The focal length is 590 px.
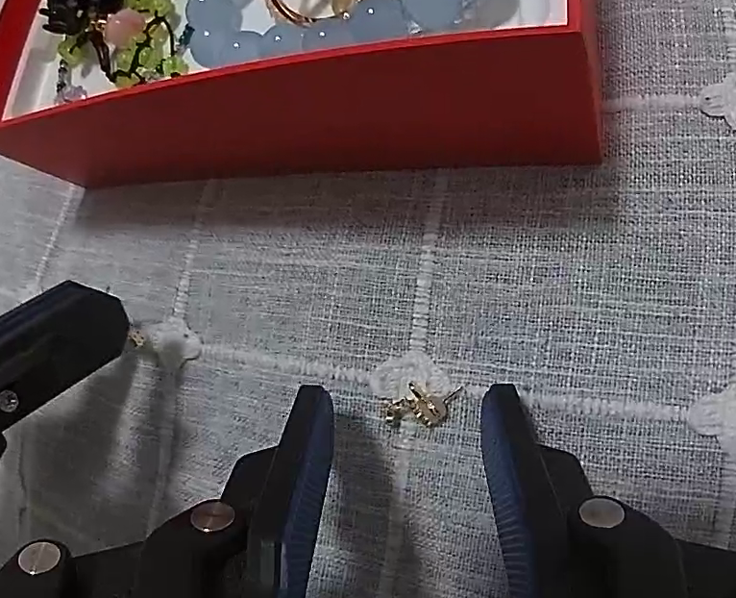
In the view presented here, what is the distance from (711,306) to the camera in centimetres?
10.6

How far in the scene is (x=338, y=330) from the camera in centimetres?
14.2

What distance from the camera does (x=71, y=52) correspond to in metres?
0.152

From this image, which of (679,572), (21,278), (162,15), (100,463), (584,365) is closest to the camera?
(679,572)

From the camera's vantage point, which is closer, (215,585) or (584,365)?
(215,585)

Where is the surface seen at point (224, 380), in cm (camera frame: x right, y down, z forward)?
(-3.8, 2.2, 15.4)

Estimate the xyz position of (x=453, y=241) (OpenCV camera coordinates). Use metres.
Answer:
(0.020, -0.013, 0.135)

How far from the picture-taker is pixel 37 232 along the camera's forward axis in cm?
20.1

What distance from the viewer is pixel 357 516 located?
132 mm

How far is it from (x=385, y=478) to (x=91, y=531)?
0.342 feet

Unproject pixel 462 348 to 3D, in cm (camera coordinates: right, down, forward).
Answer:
(2.1, 1.1, 12.9)

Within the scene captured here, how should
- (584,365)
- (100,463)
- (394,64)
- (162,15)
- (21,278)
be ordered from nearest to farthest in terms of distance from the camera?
(394,64)
(584,365)
(162,15)
(100,463)
(21,278)

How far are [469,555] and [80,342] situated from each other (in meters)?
0.102

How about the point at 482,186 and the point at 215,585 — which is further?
the point at 482,186

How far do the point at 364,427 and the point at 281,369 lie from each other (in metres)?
0.027

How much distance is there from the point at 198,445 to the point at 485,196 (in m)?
0.100

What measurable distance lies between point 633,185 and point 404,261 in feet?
0.184

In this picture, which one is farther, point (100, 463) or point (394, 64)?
point (100, 463)

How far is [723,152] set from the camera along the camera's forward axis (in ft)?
0.358

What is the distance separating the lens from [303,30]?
4.46 inches

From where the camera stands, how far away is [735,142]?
0.354 feet

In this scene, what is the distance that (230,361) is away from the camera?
0.505ft

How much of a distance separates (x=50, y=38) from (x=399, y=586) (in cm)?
19.4
